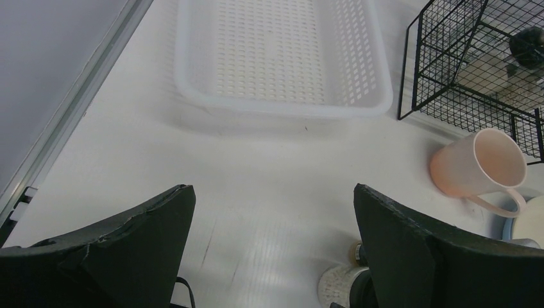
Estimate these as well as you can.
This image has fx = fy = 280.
Q1. Please say if the pink mug is on the left or right of the tool.
A1. Right.

Q2. Is my end effector aligned on the white perforated tray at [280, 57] inside 50 mm? Write 1 for yes and 0 for no.
A2. 0

Q3. How much does the wrist need to advance for the fingertips to be even with the pink mug?
A3. About 144 mm.

Q4. From the fingertips, how far forward (along the gripper axis) is the white perforated tray?
A4. 336 mm or so.

